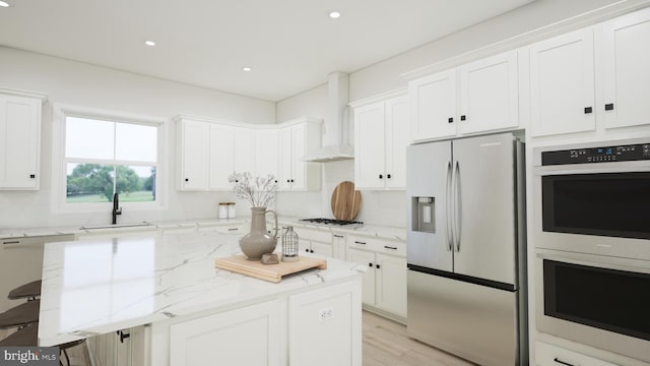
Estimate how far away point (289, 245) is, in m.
1.803
